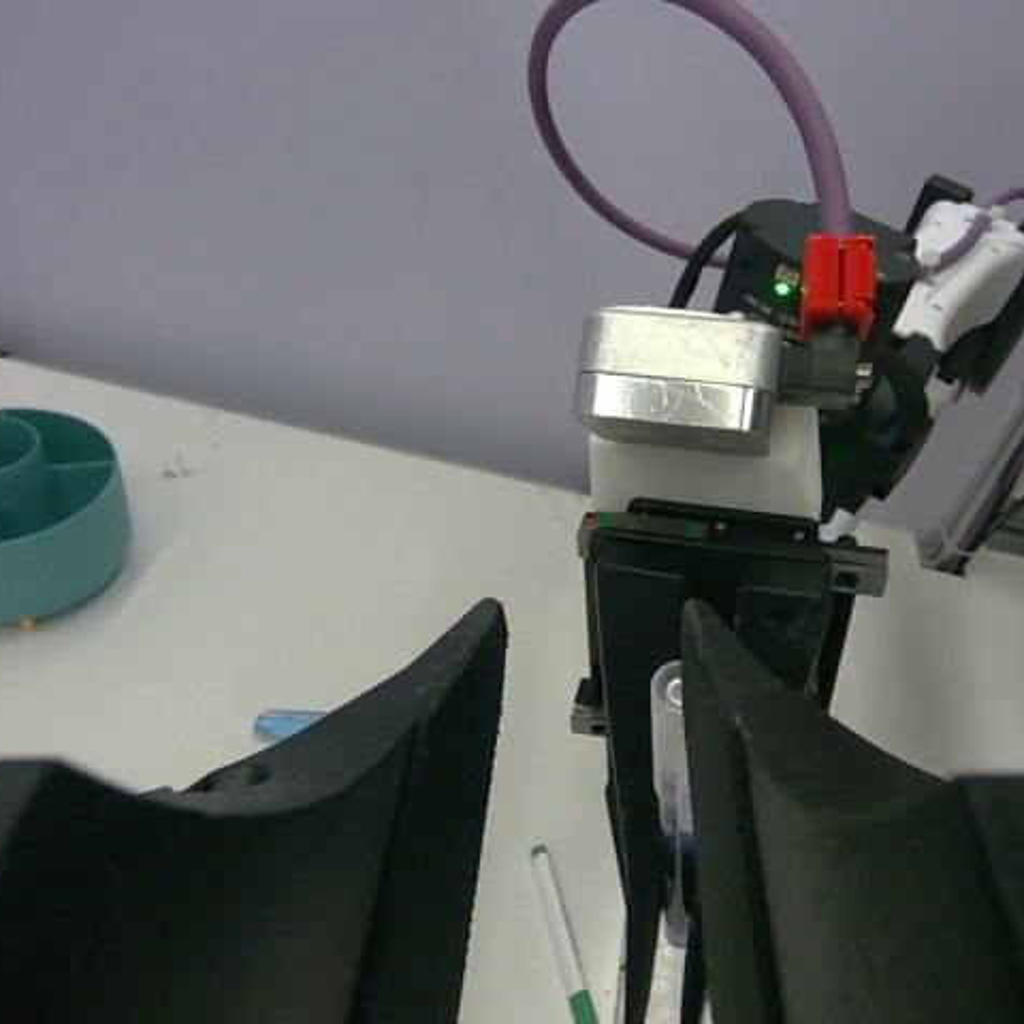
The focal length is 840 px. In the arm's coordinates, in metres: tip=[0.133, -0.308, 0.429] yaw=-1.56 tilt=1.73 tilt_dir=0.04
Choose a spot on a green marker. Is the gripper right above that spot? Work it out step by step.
Green marker: pixel (553, 905)
Going straight down, the gripper lands: below the image
Offset right in the image ≈ 0.048 m
Offset up in the image ≈ 0.153 m
Image right, in the arm's axes = (cos(yaw), sin(yaw)) = (cos(-1.56), sin(-1.56)) = (0.011, -1.000)
Image up, in the arm's axes = (-sin(yaw), cos(yaw)) = (1.000, 0.011)
Move = offset right × image right + offset up × image up = 0.048 × (0.011, -1.000) + 0.153 × (1.000, 0.011) = (0.154, -0.046) m
New position = tip + move = (0.133, -0.308) + (0.154, -0.046) = (0.287, -0.354) m
Length of the move = √(0.154² + (-0.046)²) = 0.161 m
Lined up (within 0.02 m)? 0.161 ≥ 0.02, so no
